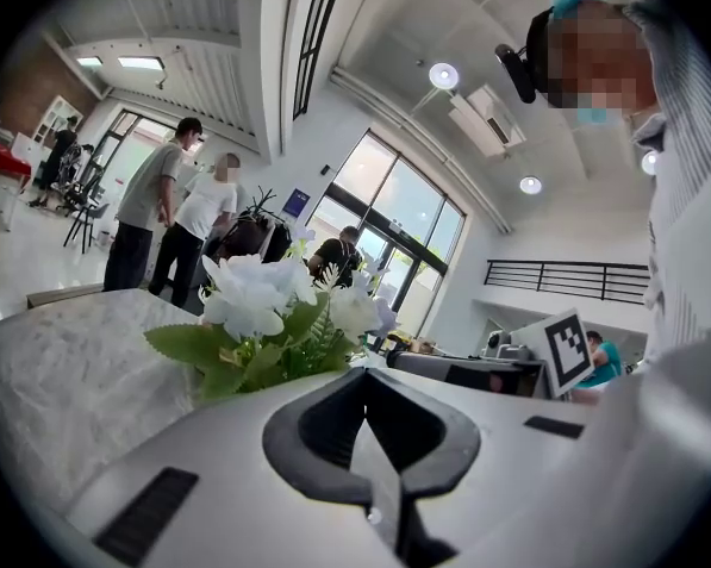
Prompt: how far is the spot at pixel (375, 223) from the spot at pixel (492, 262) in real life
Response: roughly 380.1 cm

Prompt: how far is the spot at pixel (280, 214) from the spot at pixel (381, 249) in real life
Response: roughly 217.1 cm

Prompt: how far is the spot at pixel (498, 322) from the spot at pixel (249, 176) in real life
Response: roughly 780.4 cm

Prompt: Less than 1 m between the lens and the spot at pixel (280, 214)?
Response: no

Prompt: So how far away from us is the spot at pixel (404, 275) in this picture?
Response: roughly 414.4 cm

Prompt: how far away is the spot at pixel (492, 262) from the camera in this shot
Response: roughly 453.2 cm

